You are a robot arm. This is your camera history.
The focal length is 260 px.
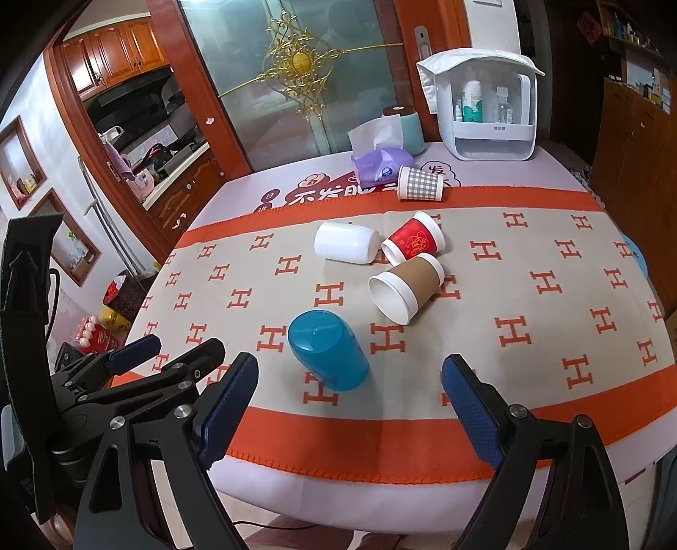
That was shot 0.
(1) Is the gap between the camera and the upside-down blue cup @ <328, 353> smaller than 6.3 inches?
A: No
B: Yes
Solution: A
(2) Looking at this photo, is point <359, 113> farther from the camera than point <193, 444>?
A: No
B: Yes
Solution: B
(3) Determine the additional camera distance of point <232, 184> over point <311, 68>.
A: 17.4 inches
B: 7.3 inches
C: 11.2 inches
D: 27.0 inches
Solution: C
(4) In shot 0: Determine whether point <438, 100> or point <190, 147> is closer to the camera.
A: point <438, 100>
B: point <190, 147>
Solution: A
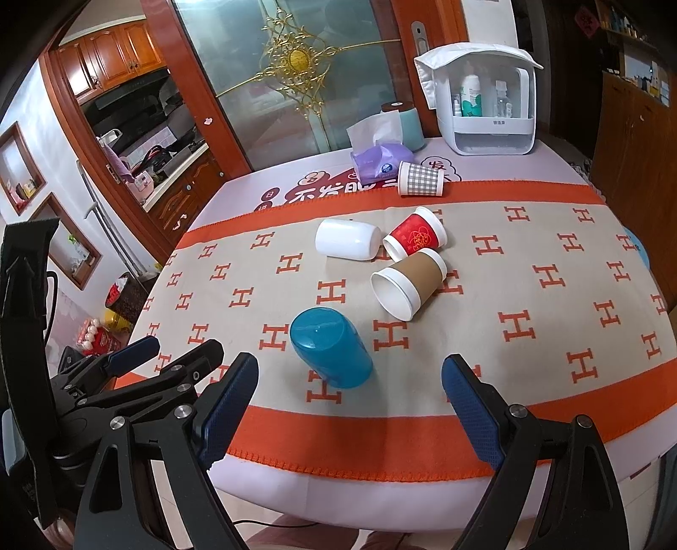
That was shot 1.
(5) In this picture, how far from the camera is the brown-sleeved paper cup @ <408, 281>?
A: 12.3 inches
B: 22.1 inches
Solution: A
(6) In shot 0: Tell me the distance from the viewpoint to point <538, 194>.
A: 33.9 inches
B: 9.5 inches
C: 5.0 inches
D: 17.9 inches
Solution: D
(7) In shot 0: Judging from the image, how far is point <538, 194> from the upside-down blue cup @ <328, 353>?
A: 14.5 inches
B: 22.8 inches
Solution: B
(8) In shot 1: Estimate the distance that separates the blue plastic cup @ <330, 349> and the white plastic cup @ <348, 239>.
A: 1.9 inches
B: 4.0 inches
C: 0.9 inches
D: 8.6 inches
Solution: D
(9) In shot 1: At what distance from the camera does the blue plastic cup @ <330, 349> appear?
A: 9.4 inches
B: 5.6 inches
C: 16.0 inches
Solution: A
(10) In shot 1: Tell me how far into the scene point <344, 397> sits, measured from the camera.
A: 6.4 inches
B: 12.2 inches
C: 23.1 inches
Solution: B
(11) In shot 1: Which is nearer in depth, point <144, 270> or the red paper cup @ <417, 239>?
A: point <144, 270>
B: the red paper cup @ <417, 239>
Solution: B
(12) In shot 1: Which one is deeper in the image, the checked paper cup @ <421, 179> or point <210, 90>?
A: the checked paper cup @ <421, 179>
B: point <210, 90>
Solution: B
